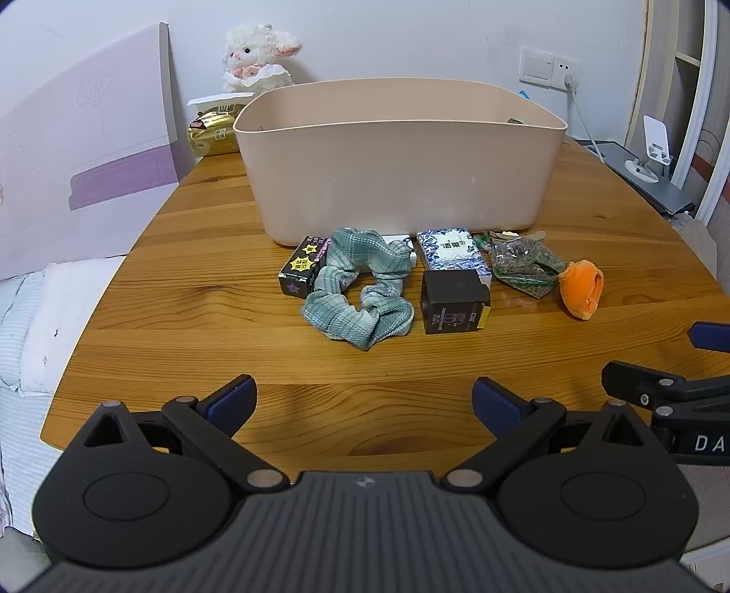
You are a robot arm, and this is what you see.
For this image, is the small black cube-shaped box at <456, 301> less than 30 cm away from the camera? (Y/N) Y
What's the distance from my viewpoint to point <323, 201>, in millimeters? 262 mm.
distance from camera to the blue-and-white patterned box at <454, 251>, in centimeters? It's roughly 26.5 cm from the lens.
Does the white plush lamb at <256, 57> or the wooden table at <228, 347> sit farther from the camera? It would be the white plush lamb.
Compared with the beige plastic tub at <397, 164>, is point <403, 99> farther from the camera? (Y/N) Y
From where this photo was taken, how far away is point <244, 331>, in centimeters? Depth: 24.1 cm.
